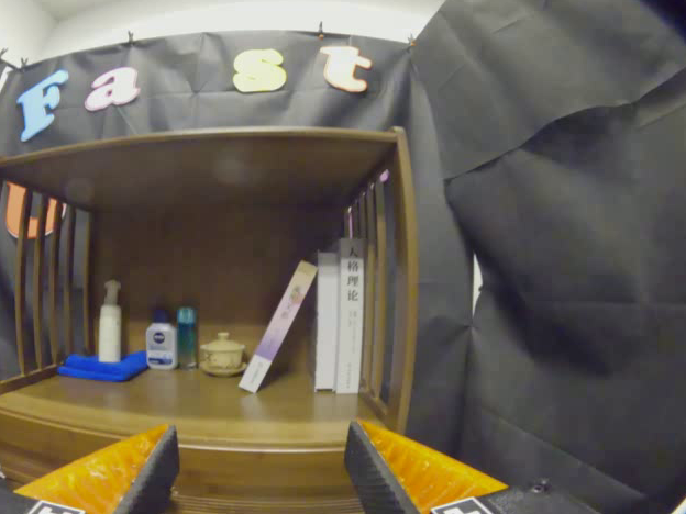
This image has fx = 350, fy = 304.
lens-to-countertop at (198, 402) distance - 42.0cm
camera-nearest of point (253, 76) and point (152, 272) - point (152, 272)
measured depth of point (341, 426) - 36.6cm
3D distance between the countertop at (198, 402) and point (253, 76) - 116.6cm
the drawer at (258, 481) observed depth - 29.4cm
